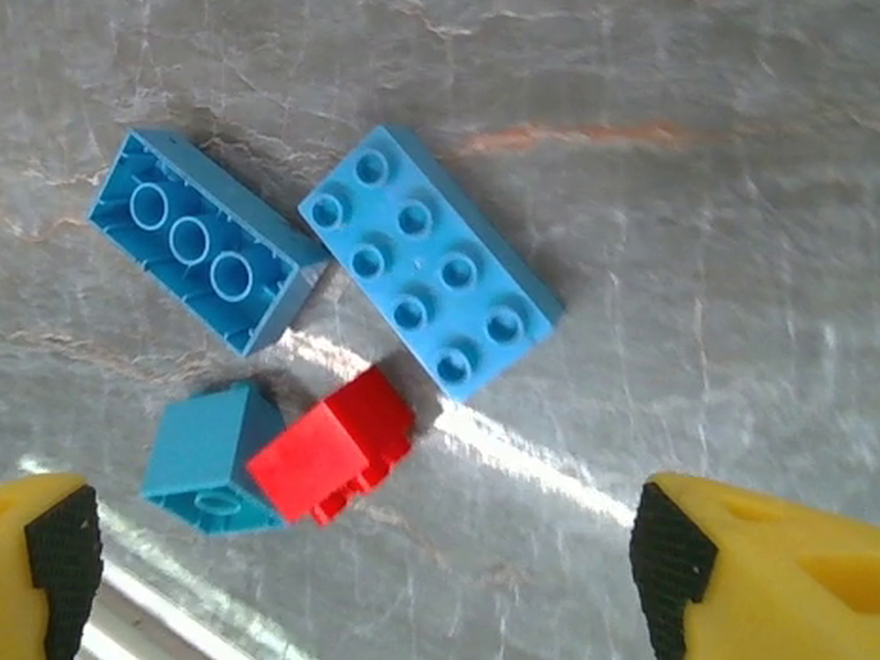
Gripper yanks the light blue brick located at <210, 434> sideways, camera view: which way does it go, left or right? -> right
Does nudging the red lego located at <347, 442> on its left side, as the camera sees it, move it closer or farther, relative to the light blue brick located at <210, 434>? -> farther
